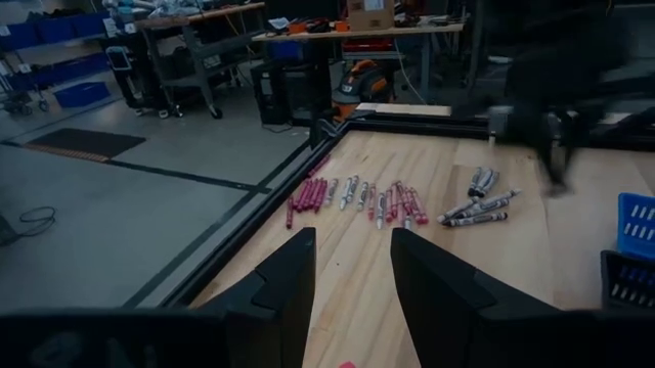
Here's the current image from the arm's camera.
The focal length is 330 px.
- forward distance from the fingertips along the gripper's pointing direction to the silvery-grey crayon at 469,202 (metres): 0.362
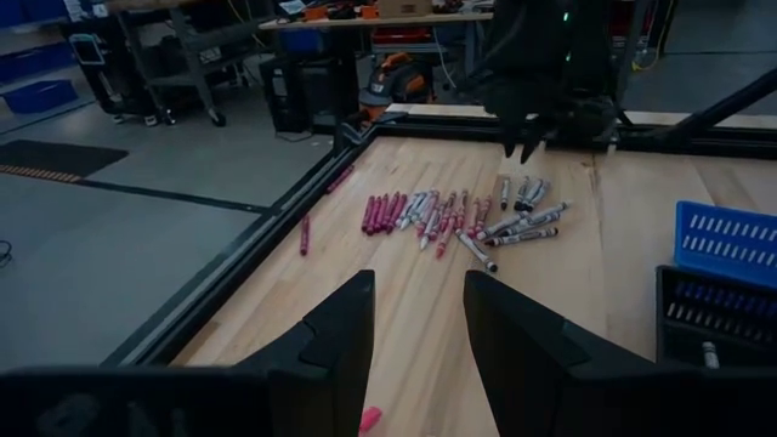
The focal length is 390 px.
- forward distance from the fingertips along the gripper's pointing direction to the grey crayon at 549,232 (metres): 0.347
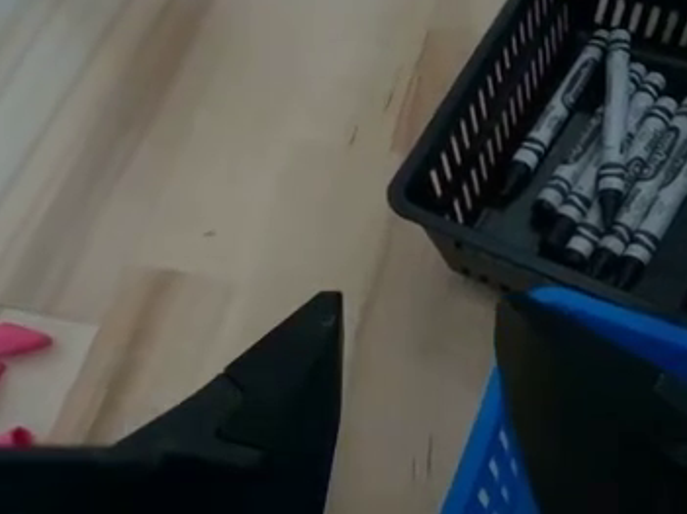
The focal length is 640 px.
- forward distance from the fingertips along the gripper's pointing direction to the grey crayon at 652,229 (metres): 0.099
